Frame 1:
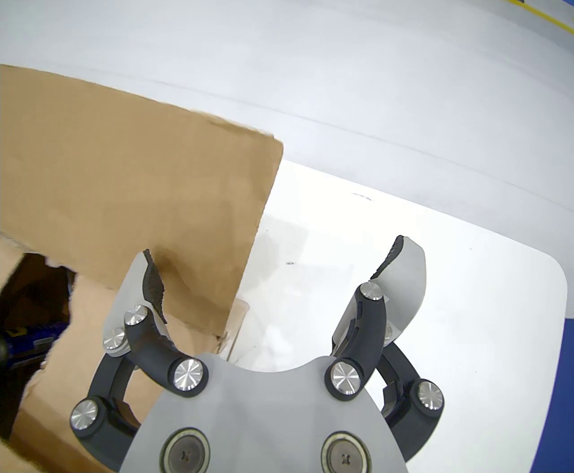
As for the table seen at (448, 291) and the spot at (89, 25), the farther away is the spot at (89, 25).
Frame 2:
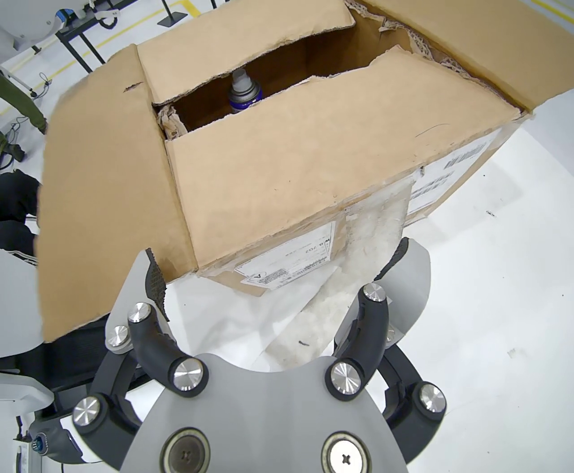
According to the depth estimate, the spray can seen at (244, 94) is 25.5 cm from the camera.
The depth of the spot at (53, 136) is 20.8 cm.
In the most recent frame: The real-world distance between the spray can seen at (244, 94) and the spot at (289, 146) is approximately 15.4 cm.
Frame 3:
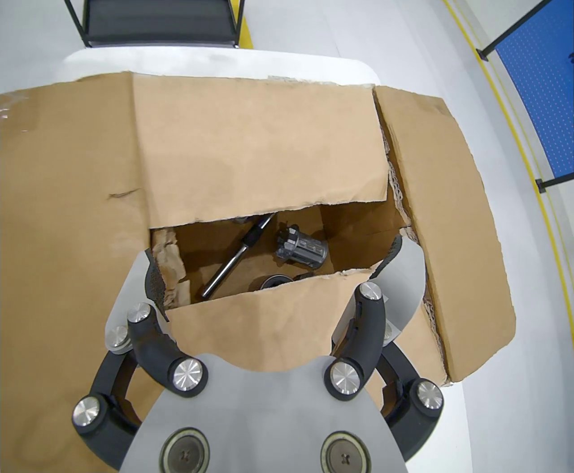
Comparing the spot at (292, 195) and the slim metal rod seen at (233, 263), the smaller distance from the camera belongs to the spot at (292, 195).
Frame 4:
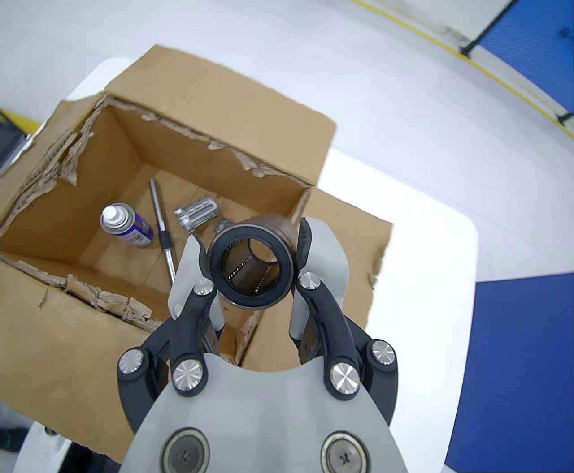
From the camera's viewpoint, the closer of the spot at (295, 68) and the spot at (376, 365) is the spot at (376, 365).
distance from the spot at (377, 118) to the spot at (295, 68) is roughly 67.5 cm
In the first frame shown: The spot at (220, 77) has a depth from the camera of 117.8 cm.
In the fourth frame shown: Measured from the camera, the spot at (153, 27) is 134.1 cm away.
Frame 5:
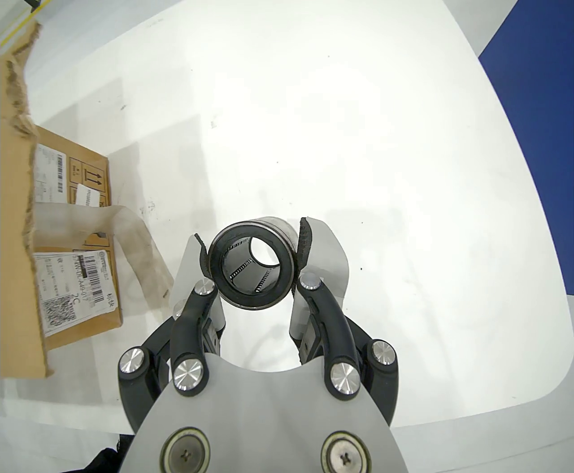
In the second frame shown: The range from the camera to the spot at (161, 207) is 15.1 cm.
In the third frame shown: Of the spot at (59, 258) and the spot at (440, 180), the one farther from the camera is the spot at (440, 180).
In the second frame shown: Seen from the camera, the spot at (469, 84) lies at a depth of 13.8 cm.
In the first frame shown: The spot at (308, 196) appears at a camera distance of 31.0 cm.
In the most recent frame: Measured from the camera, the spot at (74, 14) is 146.3 cm away.
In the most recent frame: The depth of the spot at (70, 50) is 140.0 cm.
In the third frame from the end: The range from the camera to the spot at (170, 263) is 15.8 cm.
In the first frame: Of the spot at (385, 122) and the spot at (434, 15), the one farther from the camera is the spot at (434, 15).
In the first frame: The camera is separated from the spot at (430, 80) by 118.4 cm.
